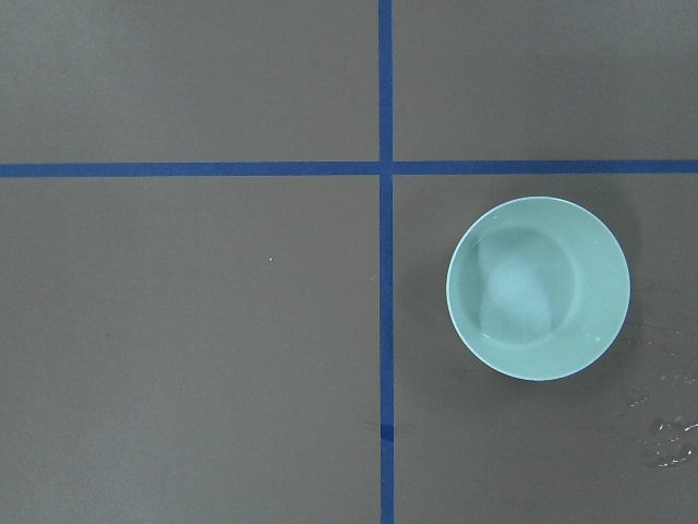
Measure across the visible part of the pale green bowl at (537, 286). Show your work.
Actual size ≈ 12.7 cm
Opposite edges: (538, 197), (538, 380)
Size in pixels = 380 − 197 = 183 px
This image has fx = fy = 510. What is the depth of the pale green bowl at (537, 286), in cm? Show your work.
Distance = focal length × actual size / size in pixels = 510 × 12.7 / 183 = 35.4 cm
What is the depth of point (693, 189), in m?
0.38
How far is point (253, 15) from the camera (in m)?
0.38
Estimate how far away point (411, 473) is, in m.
0.38
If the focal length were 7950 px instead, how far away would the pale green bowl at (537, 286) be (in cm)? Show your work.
Distance = focal length × actual size / size in pixels = 7950 × 12.7 / 183 = 551.7 cm
